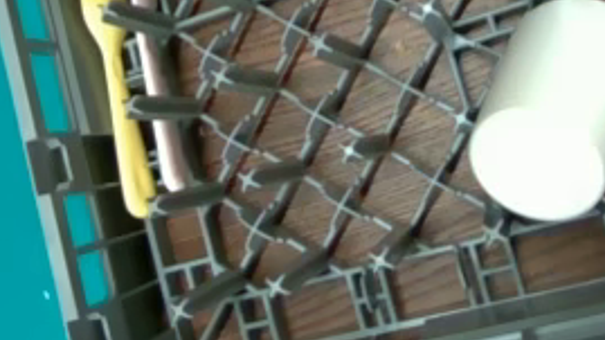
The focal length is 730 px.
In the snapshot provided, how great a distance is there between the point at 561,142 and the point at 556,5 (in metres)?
0.08

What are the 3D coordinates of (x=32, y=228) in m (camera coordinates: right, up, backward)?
(-0.182, -0.039, -0.497)

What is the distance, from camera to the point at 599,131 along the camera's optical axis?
0.29 m

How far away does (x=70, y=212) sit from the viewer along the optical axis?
42.0 centimetres

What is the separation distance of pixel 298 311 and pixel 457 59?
0.17 m

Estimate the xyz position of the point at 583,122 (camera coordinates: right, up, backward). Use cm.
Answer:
(11.1, 1.9, -28.7)

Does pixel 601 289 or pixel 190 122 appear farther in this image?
pixel 190 122

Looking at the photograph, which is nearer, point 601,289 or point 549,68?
point 549,68

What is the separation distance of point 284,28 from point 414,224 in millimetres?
137

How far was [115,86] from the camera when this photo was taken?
0.43 metres

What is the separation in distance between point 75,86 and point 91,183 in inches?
2.29

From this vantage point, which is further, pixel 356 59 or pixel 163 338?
pixel 163 338

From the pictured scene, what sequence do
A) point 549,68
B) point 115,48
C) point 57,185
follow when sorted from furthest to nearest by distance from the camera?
1. point 115,48
2. point 57,185
3. point 549,68

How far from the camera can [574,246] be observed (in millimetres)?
397

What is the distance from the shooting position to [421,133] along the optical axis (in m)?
0.42

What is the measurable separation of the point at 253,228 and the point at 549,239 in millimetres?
165

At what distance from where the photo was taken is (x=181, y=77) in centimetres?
45.3

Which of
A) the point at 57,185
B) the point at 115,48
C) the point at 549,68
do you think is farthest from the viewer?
the point at 115,48

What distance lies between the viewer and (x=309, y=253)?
406 mm

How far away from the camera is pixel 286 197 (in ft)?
1.42

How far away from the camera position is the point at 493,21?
1.296 feet

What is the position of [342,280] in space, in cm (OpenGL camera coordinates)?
(2.3, -6.3, -43.3)

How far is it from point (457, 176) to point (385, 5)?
0.344ft
